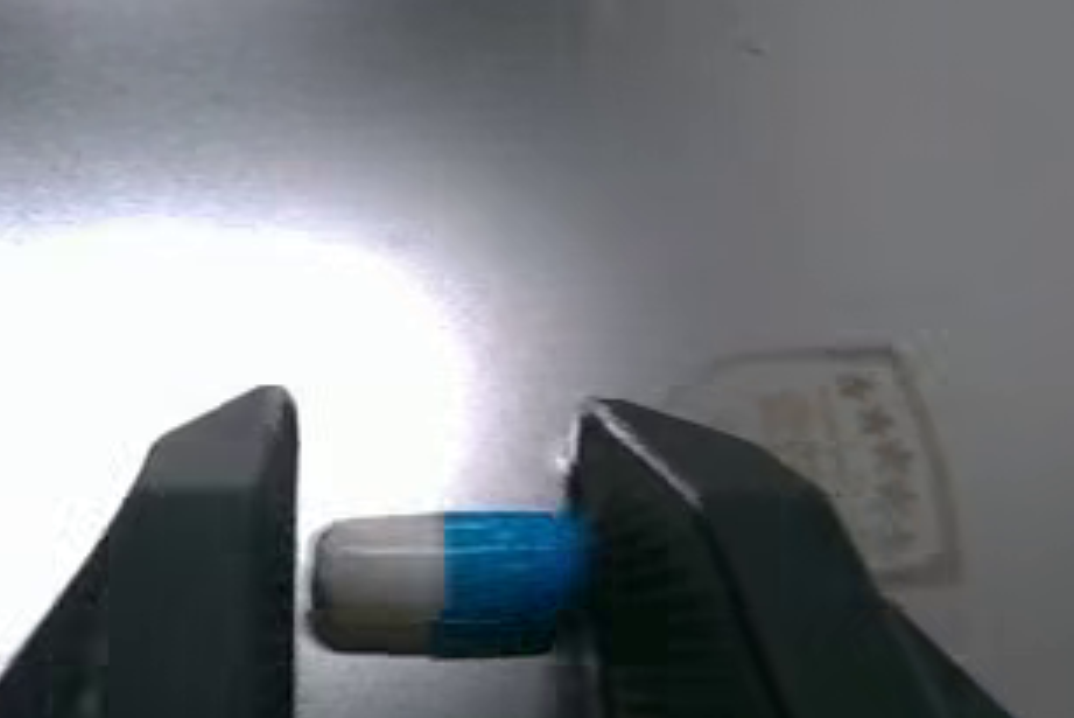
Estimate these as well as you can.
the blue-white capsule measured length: 2 centimetres
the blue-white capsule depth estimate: 10 centimetres
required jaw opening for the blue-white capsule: 1 centimetre
